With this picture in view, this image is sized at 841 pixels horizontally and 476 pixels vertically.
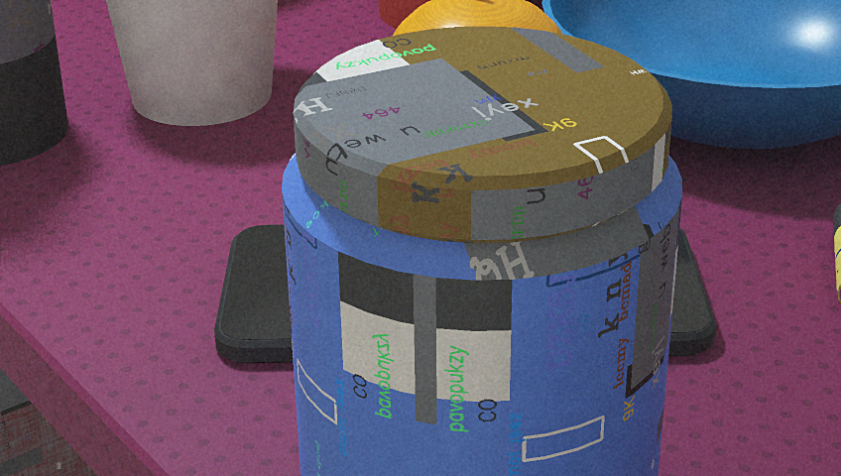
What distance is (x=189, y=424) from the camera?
0.413 metres

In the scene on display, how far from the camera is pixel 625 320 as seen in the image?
305mm

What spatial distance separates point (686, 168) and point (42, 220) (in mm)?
233

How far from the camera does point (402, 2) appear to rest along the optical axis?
65.8 cm

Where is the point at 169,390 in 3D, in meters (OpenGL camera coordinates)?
(-0.073, -0.044, -0.428)

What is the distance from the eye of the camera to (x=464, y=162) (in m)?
0.288

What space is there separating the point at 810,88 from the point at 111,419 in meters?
0.256

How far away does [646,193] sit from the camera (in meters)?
0.301

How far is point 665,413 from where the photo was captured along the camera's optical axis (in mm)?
415

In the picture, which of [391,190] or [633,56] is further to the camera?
[633,56]

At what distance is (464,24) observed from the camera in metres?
0.503

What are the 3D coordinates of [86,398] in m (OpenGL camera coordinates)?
(-0.096, -0.046, -0.427)

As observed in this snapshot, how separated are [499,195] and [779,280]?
0.720 feet

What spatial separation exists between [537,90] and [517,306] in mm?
52

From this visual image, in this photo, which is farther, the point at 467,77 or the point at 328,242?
the point at 467,77

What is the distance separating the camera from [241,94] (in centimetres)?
58.2

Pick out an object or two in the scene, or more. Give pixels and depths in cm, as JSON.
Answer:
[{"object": "jar", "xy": [481, 258], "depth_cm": 28.9}]
